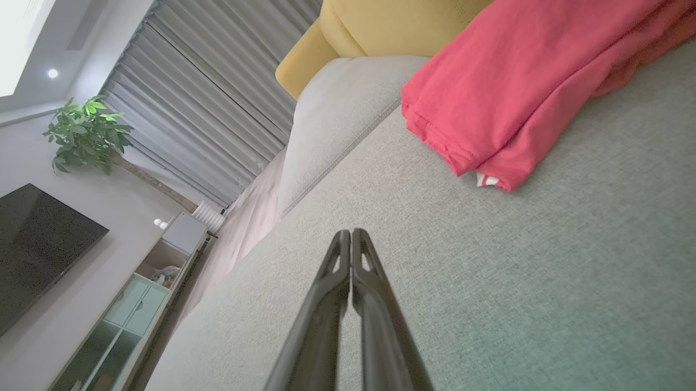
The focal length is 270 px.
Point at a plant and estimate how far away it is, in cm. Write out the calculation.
Location: (86, 133)
Endpoints: (61, 170), (107, 110)
Apparent span = sqrt((107 - 61)^2 + (170 - 110)^2) = 76 px
True span ≈ 77.9 cm
Depth = focal length * true span / apparent span = 270 * 77.9 / 76 = 276.8 cm
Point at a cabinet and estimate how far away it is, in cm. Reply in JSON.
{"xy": [141, 303], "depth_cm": 200.7}
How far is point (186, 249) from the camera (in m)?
2.651
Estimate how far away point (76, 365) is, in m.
1.663
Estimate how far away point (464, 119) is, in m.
0.201
